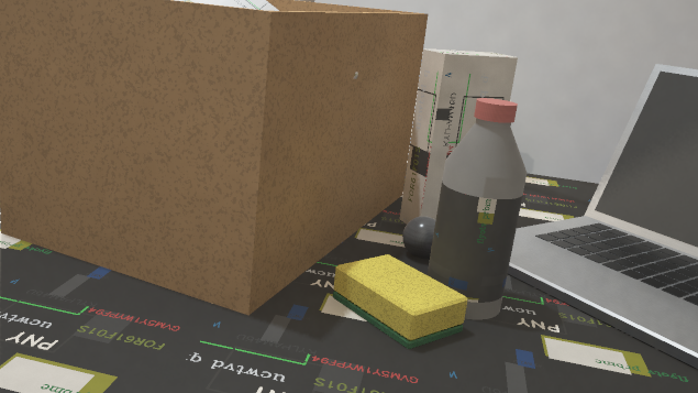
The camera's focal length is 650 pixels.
The image puts the sponge near (399, 299) at a depth of 476 mm.
The image puts the spot at (545, 301) at a depth of 575 mm.
The image puts the spot at (82, 126) at a depth of 504 mm.
The image puts the bottle near (479, 210) at a depth of 498 mm.
The image puts the ball near (419, 236) at a depth of 613 mm.
